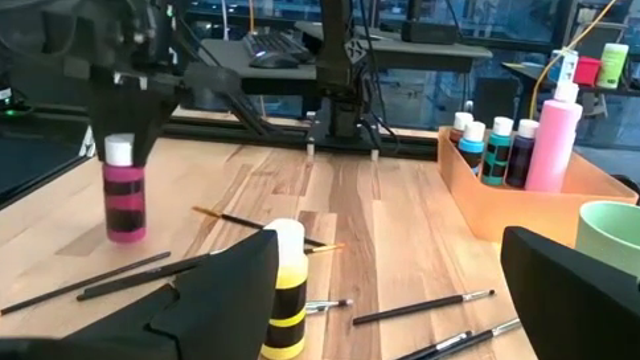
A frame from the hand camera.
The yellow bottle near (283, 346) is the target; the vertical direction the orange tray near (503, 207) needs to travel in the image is down.
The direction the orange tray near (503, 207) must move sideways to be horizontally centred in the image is left.
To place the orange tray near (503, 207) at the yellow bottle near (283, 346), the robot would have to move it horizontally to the left in the image.
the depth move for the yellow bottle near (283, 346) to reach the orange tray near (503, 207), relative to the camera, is farther
